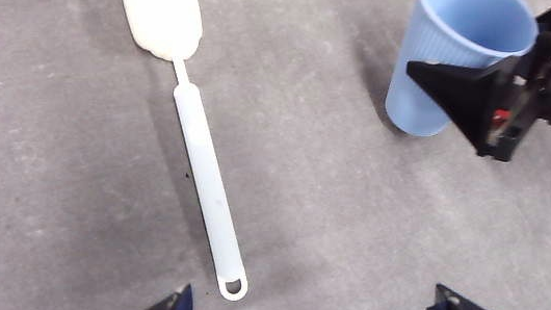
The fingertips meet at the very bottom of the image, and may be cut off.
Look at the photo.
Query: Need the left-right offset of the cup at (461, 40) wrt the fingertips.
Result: 96 mm to the right
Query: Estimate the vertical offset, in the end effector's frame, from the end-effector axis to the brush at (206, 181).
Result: 30 mm down
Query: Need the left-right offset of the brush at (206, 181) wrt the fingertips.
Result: 76 mm to the left
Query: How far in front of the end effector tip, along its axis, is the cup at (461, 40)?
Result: 209 mm
